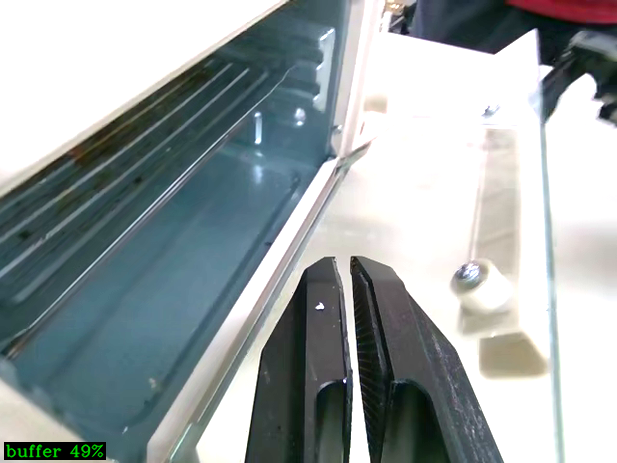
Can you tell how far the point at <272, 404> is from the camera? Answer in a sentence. The photo places the point at <272, 404> at a depth of 6.0 centimetres.
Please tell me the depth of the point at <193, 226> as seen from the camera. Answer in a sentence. From where the picture was taken, the point at <193, 226> is about 26.1 centimetres away.
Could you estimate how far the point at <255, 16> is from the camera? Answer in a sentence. The point at <255, 16> is at a depth of 11.1 centimetres.
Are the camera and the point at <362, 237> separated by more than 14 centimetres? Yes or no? yes
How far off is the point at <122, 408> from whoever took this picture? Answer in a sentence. The point at <122, 408> appears at a camera distance of 18.1 centimetres.
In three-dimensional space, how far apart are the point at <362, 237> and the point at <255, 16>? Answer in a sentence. The segment joining the point at <362, 237> and the point at <255, 16> has a length of 19.7 centimetres.
